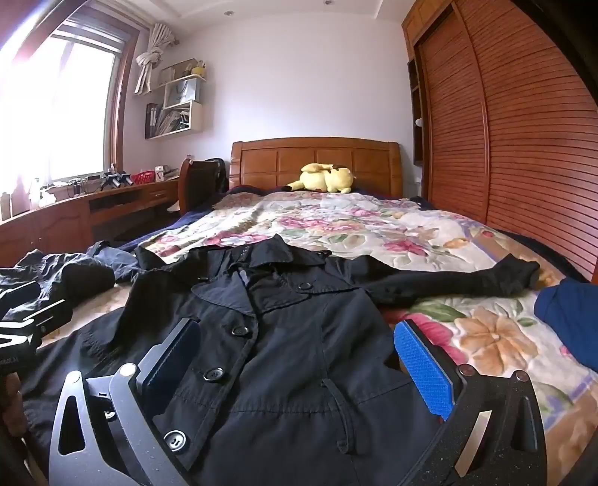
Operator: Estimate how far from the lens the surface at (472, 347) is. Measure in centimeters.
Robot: About 22.7 centimeters
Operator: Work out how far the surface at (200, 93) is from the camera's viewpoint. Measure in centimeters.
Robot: About 169.9 centimeters
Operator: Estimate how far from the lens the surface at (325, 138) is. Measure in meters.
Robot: About 1.767 meters
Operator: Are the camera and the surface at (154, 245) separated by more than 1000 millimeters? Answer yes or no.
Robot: No
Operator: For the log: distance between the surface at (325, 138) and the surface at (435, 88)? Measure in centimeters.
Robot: About 102.3 centimeters
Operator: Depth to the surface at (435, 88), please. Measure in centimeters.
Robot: About 106.0 centimeters
